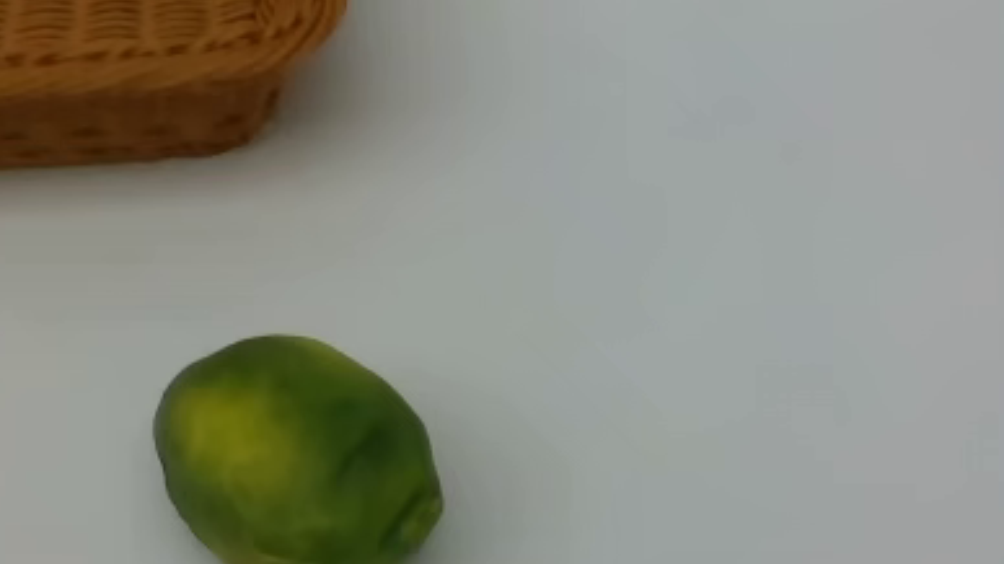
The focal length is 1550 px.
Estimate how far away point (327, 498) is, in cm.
38.3
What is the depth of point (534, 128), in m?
0.543
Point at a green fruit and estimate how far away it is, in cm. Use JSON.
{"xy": [298, 464], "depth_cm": 38.6}
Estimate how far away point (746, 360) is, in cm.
46.6
